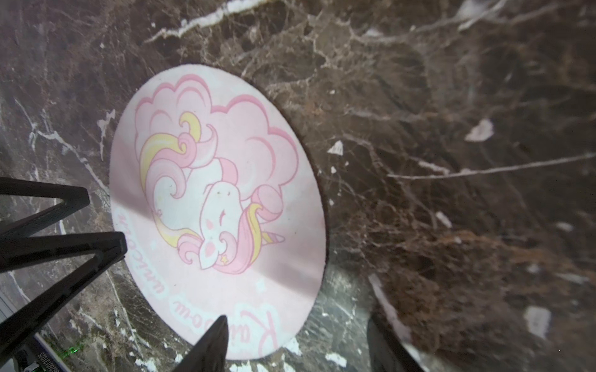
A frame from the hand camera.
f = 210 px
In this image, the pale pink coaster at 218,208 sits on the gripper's left.
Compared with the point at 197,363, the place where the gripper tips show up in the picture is higher.
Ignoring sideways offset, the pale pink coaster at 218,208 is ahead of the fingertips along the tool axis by 2 inches.
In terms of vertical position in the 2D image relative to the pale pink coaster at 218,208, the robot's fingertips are further down.
